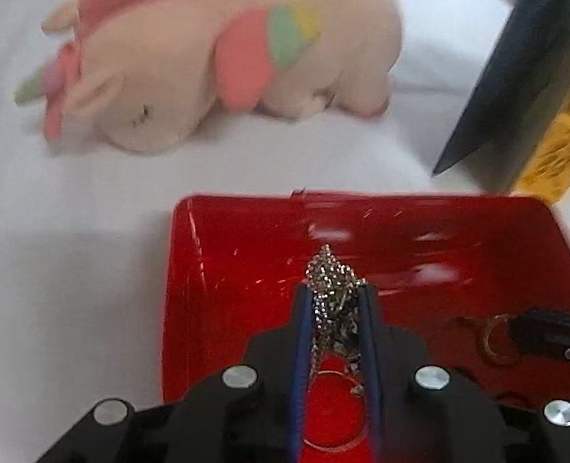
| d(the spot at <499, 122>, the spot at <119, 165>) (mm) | 337 |
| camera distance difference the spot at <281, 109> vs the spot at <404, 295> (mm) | 71 |
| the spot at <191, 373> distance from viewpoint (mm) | 219 |
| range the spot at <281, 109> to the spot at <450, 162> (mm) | 155 |
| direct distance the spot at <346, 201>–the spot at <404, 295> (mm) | 86 |
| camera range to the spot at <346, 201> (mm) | 240 |
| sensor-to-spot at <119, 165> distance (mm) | 318 |
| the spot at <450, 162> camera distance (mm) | 346 |
